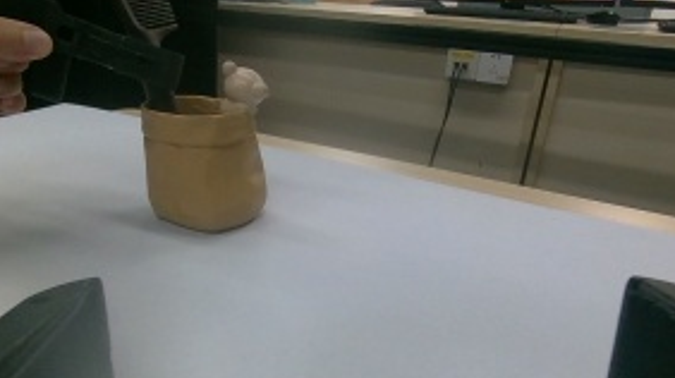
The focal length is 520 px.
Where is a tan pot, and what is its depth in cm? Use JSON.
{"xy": [202, 151], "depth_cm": 33.0}
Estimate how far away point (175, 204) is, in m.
0.35
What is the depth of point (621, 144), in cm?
134.3
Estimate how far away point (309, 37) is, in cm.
156.4
